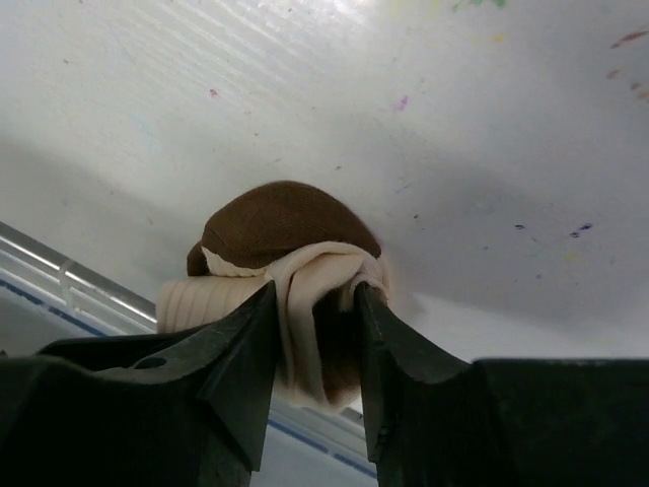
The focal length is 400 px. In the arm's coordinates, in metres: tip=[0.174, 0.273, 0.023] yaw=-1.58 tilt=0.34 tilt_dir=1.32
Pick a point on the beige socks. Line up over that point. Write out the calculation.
Beige socks: at (304, 269)
Where the gripper would land: (318, 290)
Offset right in the picture ≈ -0.002 m
Offset up in the picture ≈ 0.016 m
Picture right, in the arm's axes = (cos(yaw), sin(yaw)) = (cos(-1.58), sin(-1.58)) = (-0.009, -1.000)
Picture up, in the arm's axes = (-sin(yaw), cos(yaw)) = (1.000, -0.009)
Move = offset right × picture right + offset up × picture up = -0.002 × (-0.009, -1.000) + 0.016 × (1.000, -0.009) = (0.016, 0.002) m
New position = tip + move = (0.174, 0.273) + (0.016, 0.002) = (0.190, 0.275) m
Length of the move = √(0.016² + 0.002²) = 0.016 m
Lined up before the move (within 0.02 m)? 0.016 < 0.02, so yes
